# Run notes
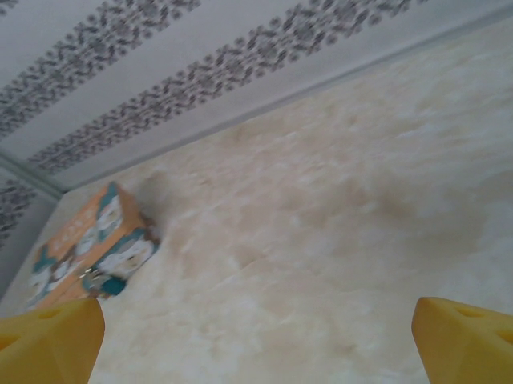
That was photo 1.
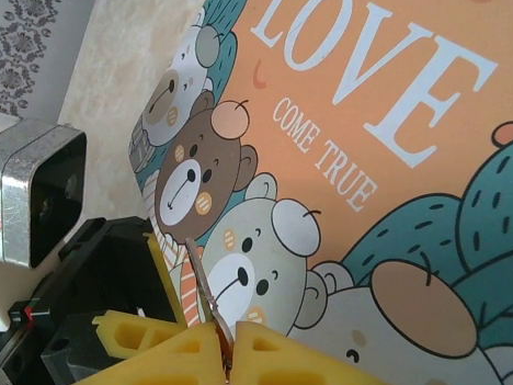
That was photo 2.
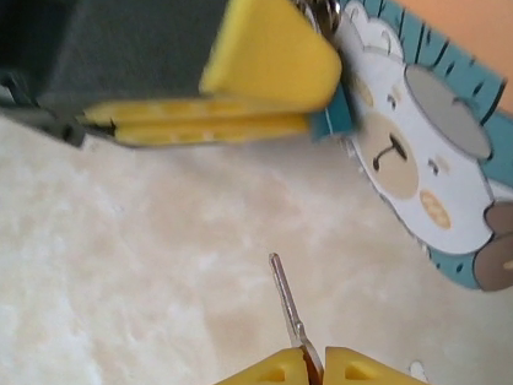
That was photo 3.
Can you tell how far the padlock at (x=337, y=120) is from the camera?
5.3 inches
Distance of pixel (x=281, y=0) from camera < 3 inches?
No
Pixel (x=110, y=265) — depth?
10.0 inches
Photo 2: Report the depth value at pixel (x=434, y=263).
3.2 inches
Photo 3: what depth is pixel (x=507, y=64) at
3.2 inches
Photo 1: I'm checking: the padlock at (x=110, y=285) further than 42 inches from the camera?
No
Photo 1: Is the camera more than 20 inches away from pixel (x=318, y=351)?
No
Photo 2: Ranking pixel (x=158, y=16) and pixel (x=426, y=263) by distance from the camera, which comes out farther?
Pixel (x=158, y=16)
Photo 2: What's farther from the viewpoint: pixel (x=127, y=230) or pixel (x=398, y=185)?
Pixel (x=127, y=230)
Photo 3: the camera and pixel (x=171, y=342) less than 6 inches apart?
No
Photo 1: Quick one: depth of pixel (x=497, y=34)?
13.5 inches
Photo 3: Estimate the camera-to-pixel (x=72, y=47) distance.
4.4 inches
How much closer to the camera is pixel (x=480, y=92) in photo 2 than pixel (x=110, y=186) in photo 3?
8.0 inches
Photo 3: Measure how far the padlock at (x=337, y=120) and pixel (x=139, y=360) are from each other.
5.8 inches
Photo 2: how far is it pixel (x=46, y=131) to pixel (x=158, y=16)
12.0 inches
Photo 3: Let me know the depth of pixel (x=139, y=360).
8.6 inches
